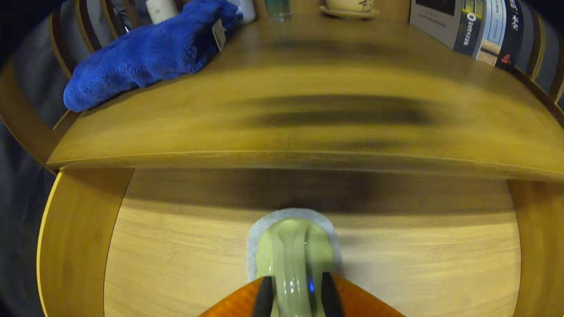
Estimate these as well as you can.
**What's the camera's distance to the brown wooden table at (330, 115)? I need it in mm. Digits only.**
110

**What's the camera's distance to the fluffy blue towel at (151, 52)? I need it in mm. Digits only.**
136

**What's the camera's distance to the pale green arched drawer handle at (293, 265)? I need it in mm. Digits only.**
130

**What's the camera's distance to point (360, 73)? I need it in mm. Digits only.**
136

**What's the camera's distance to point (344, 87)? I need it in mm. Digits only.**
125

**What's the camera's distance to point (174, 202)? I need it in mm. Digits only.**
237

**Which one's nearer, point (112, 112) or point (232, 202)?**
point (112, 112)

